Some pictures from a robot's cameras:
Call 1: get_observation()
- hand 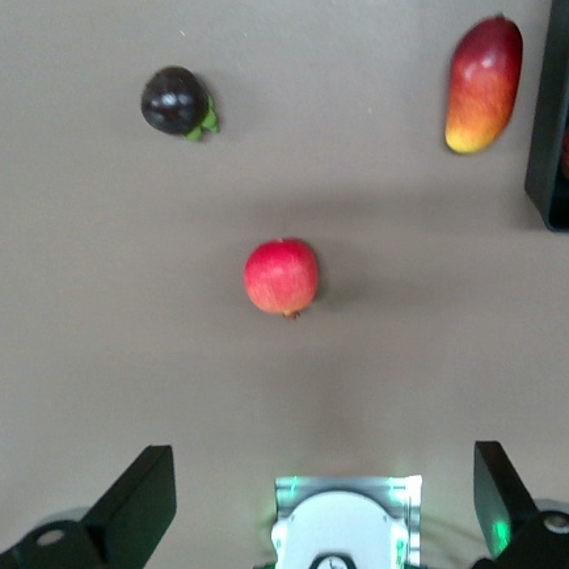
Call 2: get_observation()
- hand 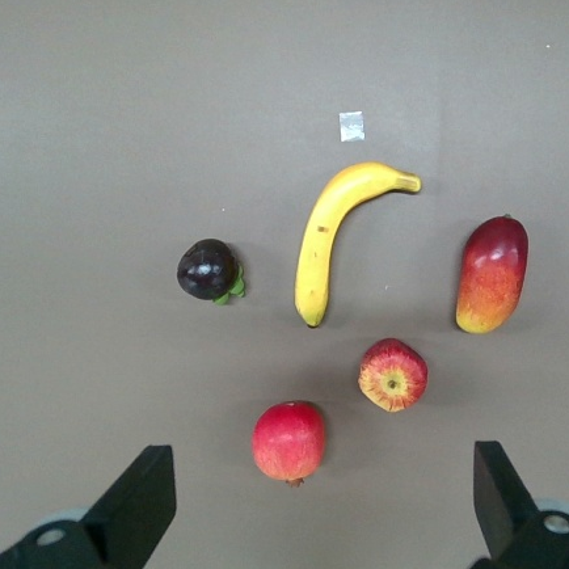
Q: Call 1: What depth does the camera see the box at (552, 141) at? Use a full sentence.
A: Relative to the camera, the box at (552, 141) sits at a depth of 17.1 in.
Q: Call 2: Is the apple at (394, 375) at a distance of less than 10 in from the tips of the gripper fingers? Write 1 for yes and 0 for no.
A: 0
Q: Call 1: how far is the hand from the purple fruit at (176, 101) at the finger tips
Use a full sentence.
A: Distance from the claw tips to the purple fruit at (176, 101) is estimated at 15.2 in.
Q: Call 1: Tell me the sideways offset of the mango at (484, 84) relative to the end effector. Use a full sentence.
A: The side-to-side move that centers the gripper on the mango at (484, 84) is 4.7 in right.
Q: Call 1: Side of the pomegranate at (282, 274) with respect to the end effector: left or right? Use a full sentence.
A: Relative to my fingers, the pomegranate at (282, 274) is on my left.
